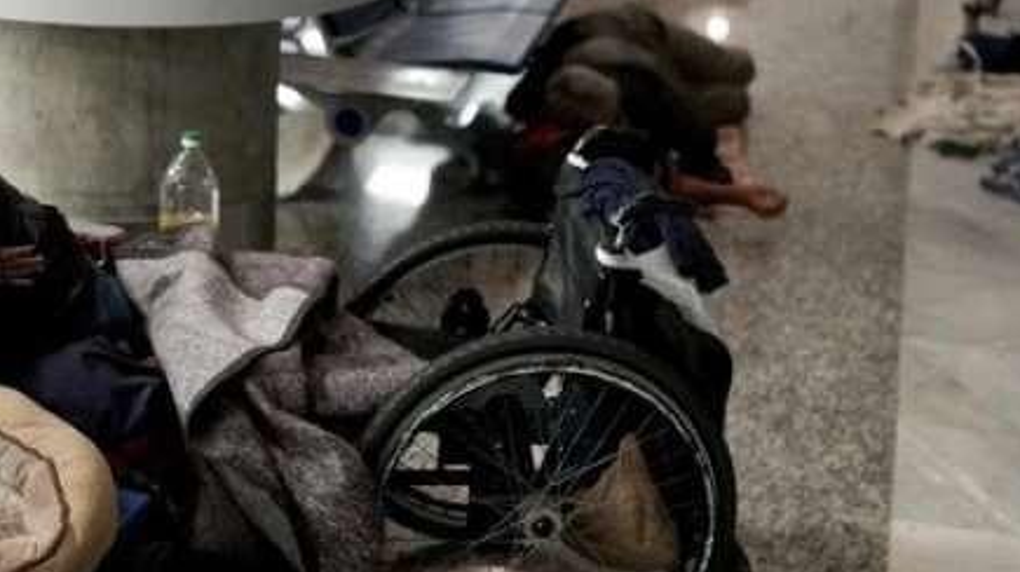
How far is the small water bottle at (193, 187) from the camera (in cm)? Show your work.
Opposite edges: (189, 130), (189, 241)
True span ≈ 22.6 cm
Span in pixels = 241 − 130 = 111 px
Focal length ≈ 2160 px
Distance from the camera = focal length × true span ÷ span in pixels = 2160 × 22.6 ÷ 111 = 439.8 cm
